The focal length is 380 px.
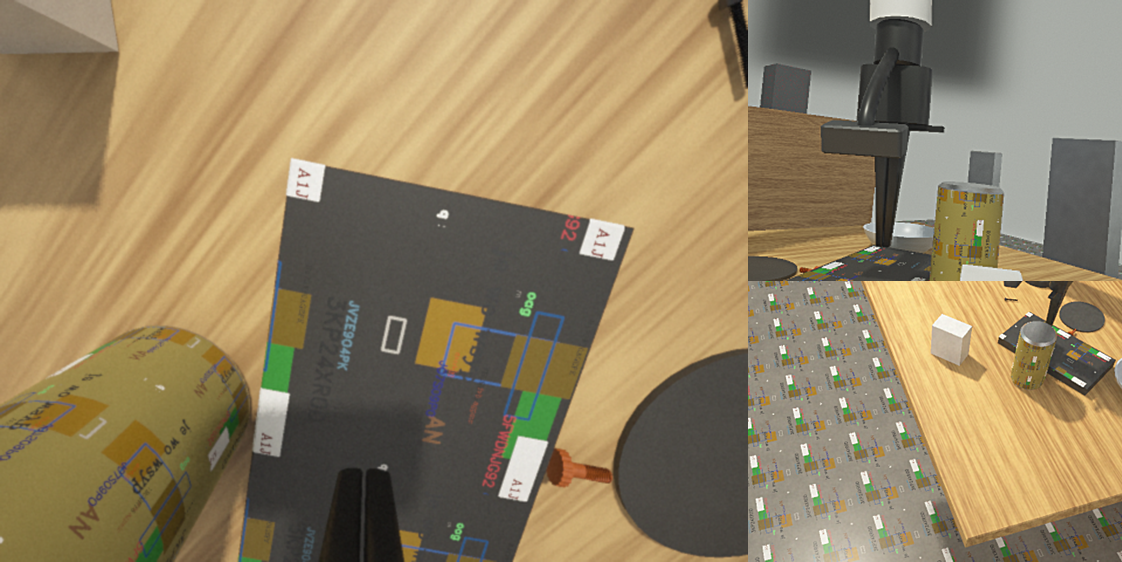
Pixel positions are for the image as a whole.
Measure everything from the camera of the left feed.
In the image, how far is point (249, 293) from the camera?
150mm

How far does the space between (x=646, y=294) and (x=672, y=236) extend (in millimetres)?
23

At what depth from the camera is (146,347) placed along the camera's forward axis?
0.431 ft

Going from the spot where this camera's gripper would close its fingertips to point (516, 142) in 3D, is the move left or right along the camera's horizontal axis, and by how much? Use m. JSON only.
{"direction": "right", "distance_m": 0.052}

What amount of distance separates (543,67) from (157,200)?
14.4 cm

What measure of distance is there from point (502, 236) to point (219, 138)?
103 mm

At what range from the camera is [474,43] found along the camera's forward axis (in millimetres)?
127

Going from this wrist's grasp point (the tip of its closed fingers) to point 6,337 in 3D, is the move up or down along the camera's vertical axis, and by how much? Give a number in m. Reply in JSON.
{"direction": "up", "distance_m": 0.033}

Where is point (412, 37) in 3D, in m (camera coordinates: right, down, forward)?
(0.013, -0.080, 0.127)

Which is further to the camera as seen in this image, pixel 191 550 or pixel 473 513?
pixel 191 550

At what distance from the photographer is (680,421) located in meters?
0.155

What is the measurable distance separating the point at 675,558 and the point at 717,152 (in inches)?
7.05

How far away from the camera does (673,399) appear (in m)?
0.153

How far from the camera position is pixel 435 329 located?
13.0cm

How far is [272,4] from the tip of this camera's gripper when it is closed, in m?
0.150

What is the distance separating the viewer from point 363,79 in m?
0.130

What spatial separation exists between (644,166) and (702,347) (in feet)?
0.251

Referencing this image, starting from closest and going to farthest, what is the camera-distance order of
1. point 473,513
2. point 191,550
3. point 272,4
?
point 272,4
point 473,513
point 191,550

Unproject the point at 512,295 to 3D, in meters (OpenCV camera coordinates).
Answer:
(0.046, 0.005, 0.127)

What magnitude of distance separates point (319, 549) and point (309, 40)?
0.621 ft

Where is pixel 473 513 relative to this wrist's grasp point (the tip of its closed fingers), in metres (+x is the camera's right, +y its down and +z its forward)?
(0.041, 0.034, 0.041)

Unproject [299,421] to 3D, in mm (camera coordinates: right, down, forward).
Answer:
(-27, 51, 140)

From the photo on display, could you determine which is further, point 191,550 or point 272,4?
point 191,550

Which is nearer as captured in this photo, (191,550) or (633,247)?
(633,247)

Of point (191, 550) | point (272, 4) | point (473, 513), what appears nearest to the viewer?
point (272, 4)

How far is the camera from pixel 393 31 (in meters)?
0.126

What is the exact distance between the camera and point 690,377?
15.0cm
